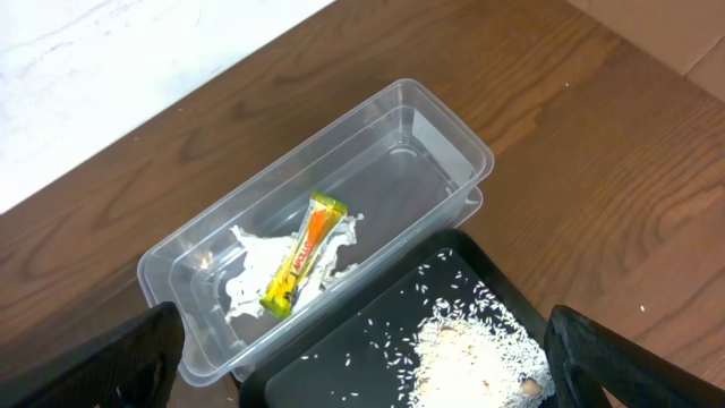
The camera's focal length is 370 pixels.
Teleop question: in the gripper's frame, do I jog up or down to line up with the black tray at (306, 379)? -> down
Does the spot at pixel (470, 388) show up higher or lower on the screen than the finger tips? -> lower
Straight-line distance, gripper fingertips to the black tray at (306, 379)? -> 31.3 centimeters
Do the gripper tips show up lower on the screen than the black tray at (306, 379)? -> no
